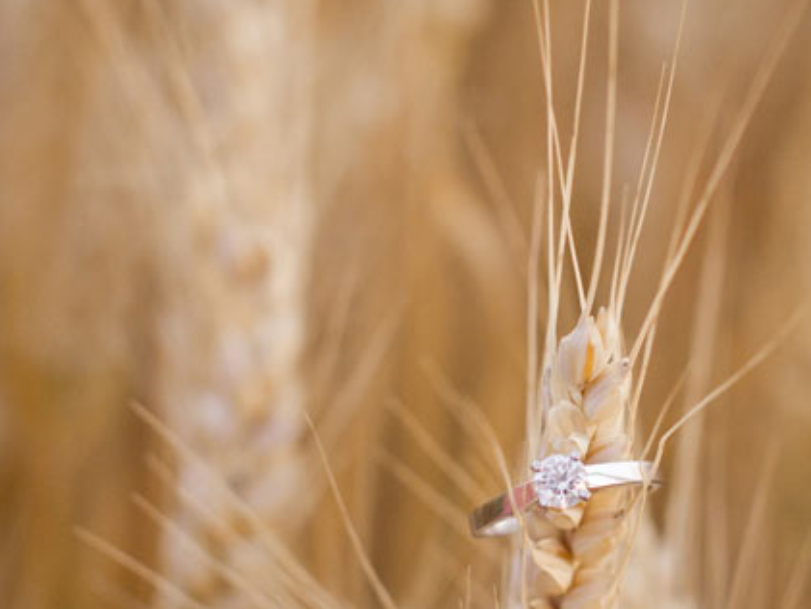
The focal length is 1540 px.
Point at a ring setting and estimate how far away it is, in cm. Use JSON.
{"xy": [557, 490], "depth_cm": 16.2}
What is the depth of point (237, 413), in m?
0.213
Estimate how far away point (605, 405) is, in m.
0.164
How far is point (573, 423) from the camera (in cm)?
16.5
